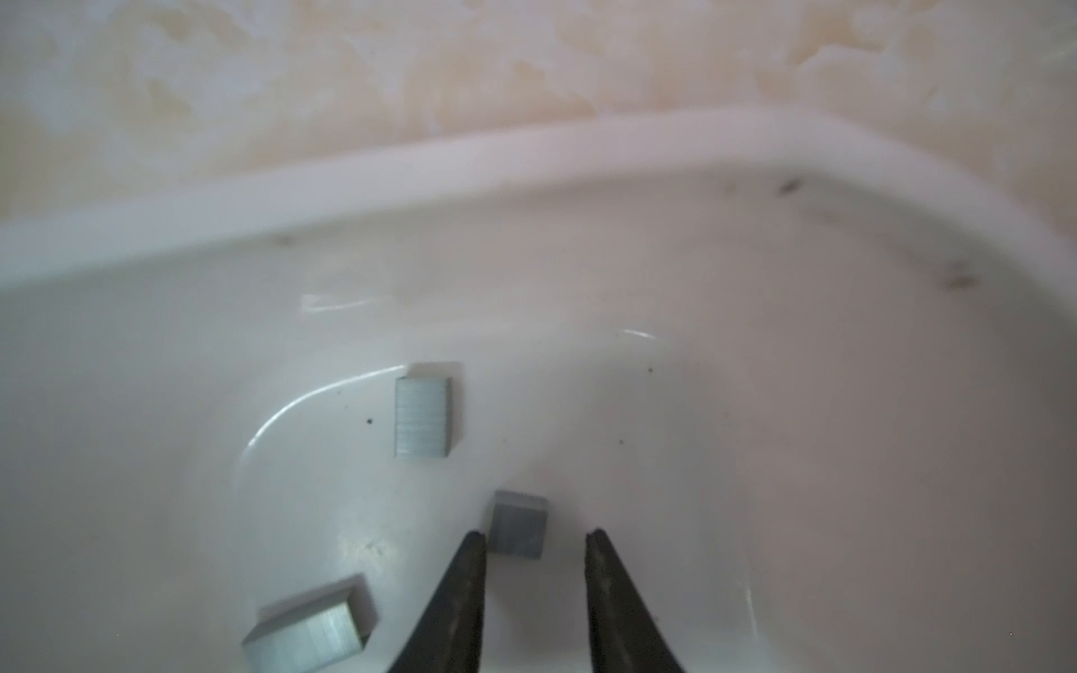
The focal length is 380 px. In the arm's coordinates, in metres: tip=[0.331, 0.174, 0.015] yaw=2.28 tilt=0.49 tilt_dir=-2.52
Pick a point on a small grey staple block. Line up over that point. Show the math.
Small grey staple block: pixel (518, 526)
Going straight down, the gripper lands at: (531, 548)
Offset right in the image ≈ -0.003 m
Offset up in the image ≈ 0.005 m
Image right, in the arm's axes = (cos(yaw), sin(yaw)) = (cos(2.28), sin(2.28)) = (-0.651, 0.759)
Image up, in the arm's axes = (-sin(yaw), cos(yaw)) = (-0.759, -0.651)
Move = offset right × image right + offset up × image up = -0.003 × (-0.651, 0.759) + 0.005 × (-0.759, -0.651) = (-0.002, -0.006) m
Target = tip + move = (0.331, 0.174) + (-0.002, -0.006) = (0.329, 0.168) m
Distance to move = √((-0.002)² + (-0.006)²) = 0.006 m
Lined up to begin with (within 0.02 m)? 0.006 < 0.02, so yes
